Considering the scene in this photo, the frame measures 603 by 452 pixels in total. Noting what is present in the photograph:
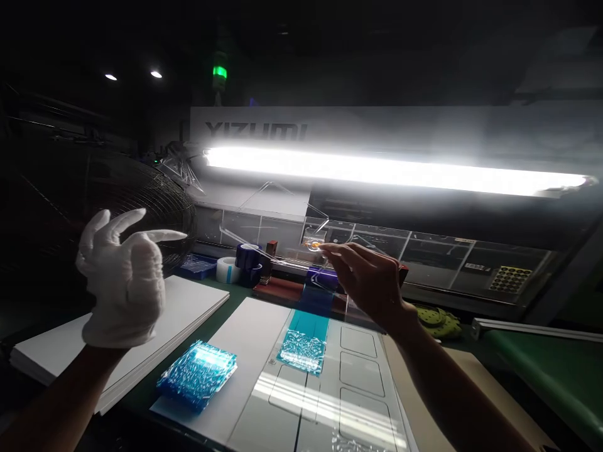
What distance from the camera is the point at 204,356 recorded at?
1.589 ft

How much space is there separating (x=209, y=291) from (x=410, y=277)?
2.928 ft

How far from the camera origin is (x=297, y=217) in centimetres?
92.9

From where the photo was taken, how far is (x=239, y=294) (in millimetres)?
832

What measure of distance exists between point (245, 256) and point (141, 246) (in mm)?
811

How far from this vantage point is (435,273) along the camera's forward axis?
91.5 centimetres

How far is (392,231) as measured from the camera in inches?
35.12

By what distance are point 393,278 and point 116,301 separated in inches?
9.97

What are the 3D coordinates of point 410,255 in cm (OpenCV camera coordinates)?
(46.7, 16.6, 90.6)

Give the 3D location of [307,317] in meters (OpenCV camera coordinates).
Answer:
(0.020, 0.489, 0.798)

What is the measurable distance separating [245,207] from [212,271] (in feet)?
1.59

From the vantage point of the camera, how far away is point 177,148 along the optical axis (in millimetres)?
822

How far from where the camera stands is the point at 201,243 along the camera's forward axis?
103.6cm

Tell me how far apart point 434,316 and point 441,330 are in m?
0.08

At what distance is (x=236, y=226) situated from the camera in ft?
3.26

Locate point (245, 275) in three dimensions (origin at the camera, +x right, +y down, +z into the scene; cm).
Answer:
(-27.8, 32.9, 94.1)

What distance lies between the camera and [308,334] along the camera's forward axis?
702mm
